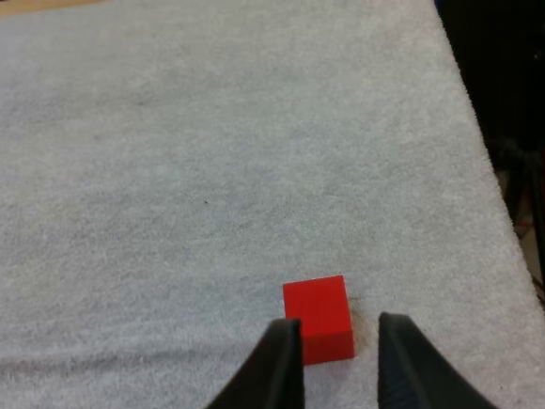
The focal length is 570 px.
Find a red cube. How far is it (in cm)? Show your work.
Position in the image: (319, 318)
Opposite edges: (313, 279), (325, 362)
Apparent span = √((325 − 313)² + (362 − 279)²) = 84 px
Real span ≈ 5.4 cm
Distance from the camera = focal length × real span ÷ apparent span = 570 × 5.4 ÷ 84 = 36.6 cm
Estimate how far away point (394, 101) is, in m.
0.515
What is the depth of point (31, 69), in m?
0.606
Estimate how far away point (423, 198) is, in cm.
44.3
